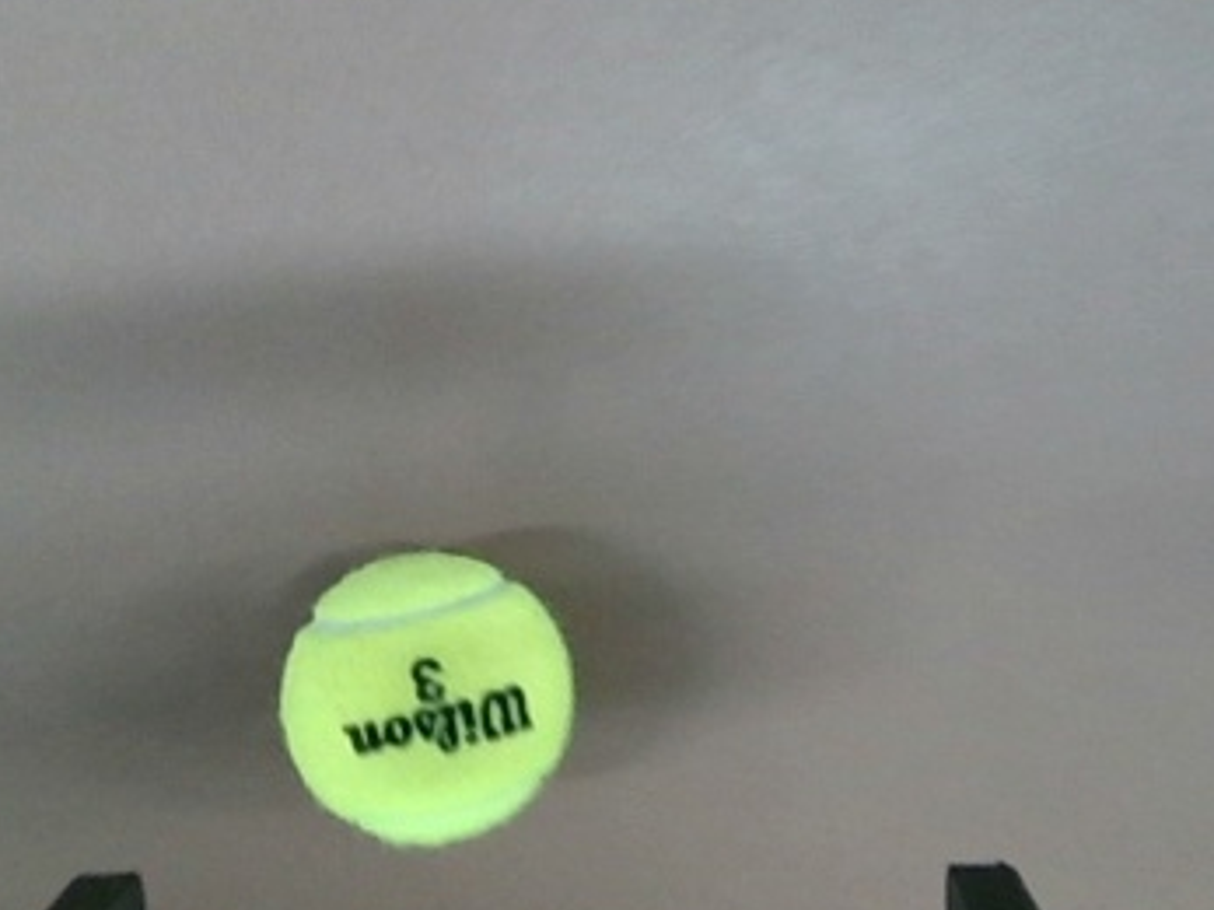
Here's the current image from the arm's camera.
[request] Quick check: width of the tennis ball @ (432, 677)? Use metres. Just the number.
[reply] 0.066
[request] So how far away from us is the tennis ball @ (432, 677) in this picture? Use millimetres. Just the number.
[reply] 297
